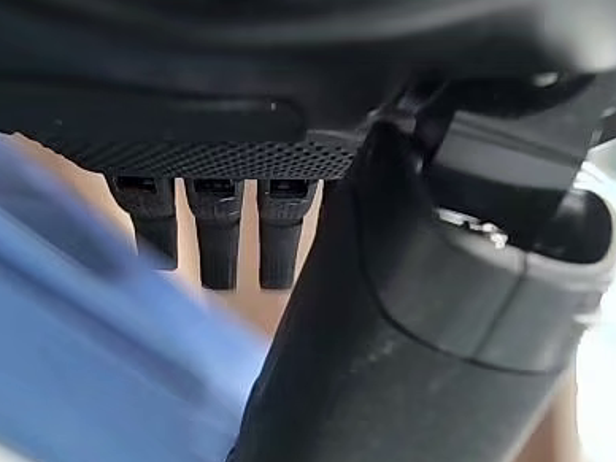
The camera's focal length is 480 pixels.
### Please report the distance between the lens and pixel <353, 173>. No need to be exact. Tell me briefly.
7 centimetres from the camera.

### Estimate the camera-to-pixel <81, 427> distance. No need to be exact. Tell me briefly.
Somewhere near 12 centimetres.

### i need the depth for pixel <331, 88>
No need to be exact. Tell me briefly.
Around 6 centimetres.

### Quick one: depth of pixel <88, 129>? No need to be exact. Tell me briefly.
The depth is 7 centimetres.

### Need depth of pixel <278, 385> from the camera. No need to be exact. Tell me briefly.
The depth is 7 centimetres.

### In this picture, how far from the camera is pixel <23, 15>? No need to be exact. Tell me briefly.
Looks like 5 centimetres.

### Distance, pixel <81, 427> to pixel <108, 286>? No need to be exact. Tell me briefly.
I get 4 centimetres.

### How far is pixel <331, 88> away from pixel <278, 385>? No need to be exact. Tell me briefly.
4 centimetres or so.

